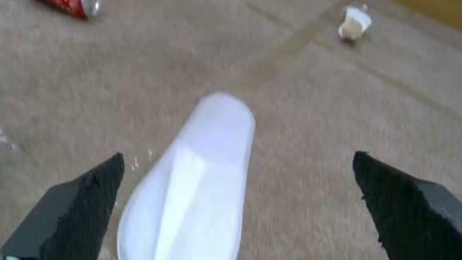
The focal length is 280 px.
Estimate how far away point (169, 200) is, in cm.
28.3
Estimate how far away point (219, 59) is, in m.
0.537
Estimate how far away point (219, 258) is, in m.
0.260
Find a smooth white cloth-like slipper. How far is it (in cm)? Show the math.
Pixel: (193, 206)
Edges: (141, 180), (242, 215)
Size in the image = sqrt((242 - 141)**2 + (215 - 180)**2) = 107 px
Actual size ~ 11.1 cm
Distance from the camera = focal length * actual size / size in the image = 280 * 11.1 / 107 = 29.0 cm
